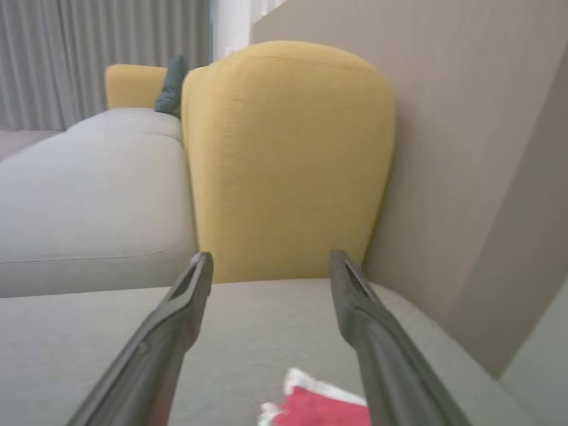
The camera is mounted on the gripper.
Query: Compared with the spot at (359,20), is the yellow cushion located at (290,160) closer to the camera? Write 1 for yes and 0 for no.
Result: 1
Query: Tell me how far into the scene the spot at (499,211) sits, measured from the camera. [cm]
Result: 36.3
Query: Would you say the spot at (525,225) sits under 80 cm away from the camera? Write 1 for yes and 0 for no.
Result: 1
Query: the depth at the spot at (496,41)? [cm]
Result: 36.8
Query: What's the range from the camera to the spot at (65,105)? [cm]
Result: 298.5
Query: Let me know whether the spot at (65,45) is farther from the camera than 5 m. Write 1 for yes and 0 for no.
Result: 0
